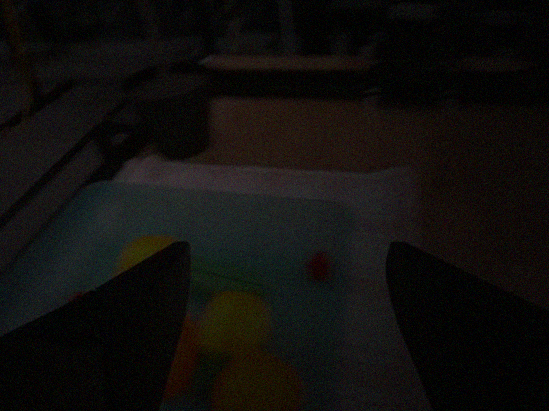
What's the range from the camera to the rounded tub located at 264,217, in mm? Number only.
427
